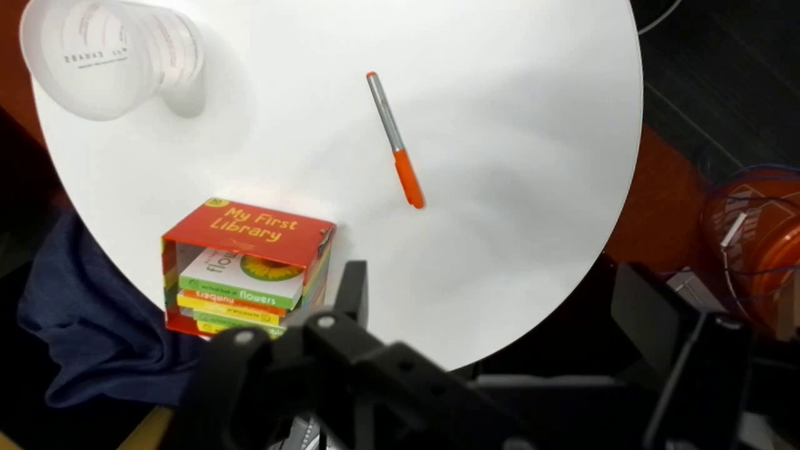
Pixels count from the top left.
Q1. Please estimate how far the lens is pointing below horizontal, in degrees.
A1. 63 deg

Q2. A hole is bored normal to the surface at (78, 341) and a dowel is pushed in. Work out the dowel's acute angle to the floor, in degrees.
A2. 81 deg

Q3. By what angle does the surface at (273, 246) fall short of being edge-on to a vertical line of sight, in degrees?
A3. 1 deg

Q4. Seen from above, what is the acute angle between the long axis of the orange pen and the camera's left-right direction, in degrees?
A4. 71 deg

